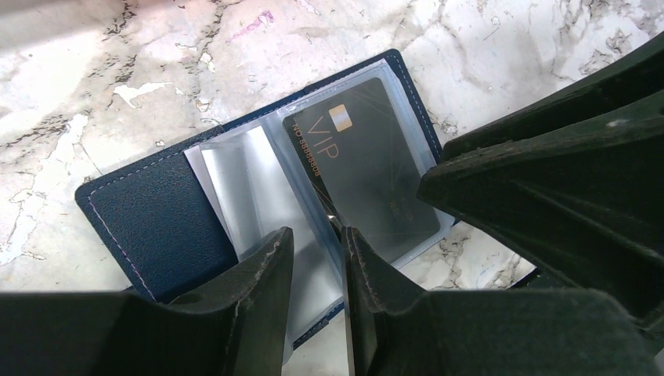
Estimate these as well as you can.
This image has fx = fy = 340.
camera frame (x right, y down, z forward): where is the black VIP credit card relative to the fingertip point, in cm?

(1.2, -4.7, 1.0)

